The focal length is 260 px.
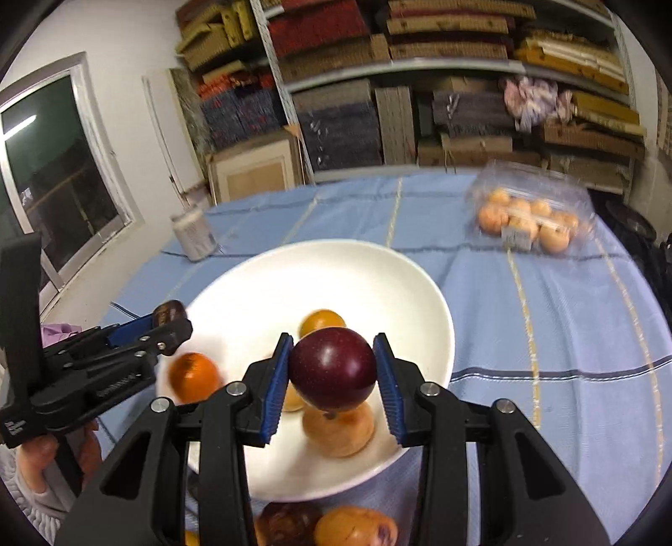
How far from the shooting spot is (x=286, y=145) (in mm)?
1164

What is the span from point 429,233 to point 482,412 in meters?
0.289

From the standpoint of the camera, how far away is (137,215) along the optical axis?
1090 mm

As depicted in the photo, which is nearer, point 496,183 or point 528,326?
point 528,326

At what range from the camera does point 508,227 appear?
0.255 m

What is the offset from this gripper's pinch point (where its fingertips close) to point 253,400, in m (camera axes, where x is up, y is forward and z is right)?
(-0.003, -0.056, -0.026)

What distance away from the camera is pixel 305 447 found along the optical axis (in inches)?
5.93

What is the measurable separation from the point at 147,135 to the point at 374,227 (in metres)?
1.453

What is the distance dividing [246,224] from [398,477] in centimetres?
48.3

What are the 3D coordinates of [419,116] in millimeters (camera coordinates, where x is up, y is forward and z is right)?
(803, 1062, 438)

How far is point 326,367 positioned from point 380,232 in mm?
279

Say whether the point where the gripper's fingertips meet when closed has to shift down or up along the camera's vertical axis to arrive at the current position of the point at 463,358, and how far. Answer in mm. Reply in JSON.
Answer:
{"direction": "down", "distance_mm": 30}

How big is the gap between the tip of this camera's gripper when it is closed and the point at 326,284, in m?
0.151

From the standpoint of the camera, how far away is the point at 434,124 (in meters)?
1.040

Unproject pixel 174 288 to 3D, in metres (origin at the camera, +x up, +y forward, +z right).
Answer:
(-0.021, 0.376, -0.266)

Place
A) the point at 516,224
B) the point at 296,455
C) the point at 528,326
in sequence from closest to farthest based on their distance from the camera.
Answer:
the point at 296,455
the point at 528,326
the point at 516,224

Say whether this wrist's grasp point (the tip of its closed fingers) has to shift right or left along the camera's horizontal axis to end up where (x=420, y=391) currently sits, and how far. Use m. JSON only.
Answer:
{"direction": "right", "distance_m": 0.027}

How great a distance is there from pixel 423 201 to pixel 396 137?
90.5 cm

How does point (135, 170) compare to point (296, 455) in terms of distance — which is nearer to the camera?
point (296, 455)

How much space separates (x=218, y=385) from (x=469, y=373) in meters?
0.204

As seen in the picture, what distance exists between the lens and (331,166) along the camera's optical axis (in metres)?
1.282

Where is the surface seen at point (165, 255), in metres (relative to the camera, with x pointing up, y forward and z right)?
(0.046, 0.480, -0.366)

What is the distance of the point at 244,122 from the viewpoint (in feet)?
4.171

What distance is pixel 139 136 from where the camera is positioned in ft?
3.165

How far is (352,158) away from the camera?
1.224 metres

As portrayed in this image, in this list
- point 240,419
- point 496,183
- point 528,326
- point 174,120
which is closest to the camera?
point 240,419

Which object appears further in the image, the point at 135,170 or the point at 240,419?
the point at 135,170
